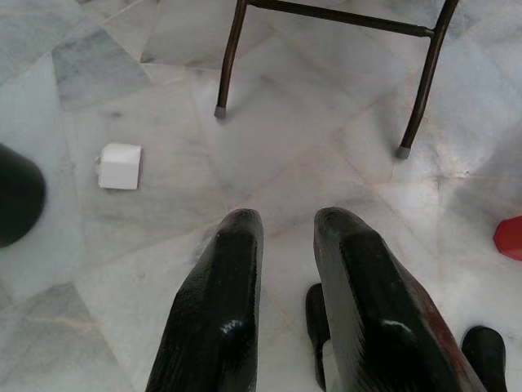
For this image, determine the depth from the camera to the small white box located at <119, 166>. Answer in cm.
Approx. 74.6 centimetres
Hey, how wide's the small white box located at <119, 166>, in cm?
Approx. 9.6 centimetres
